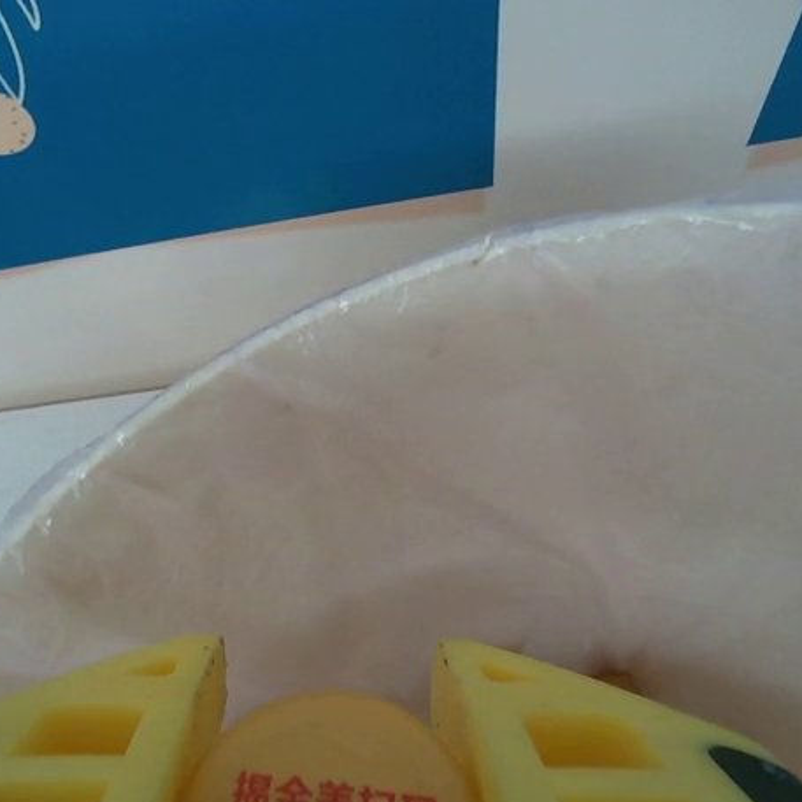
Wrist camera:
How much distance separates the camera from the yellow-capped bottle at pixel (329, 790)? 0.062 m
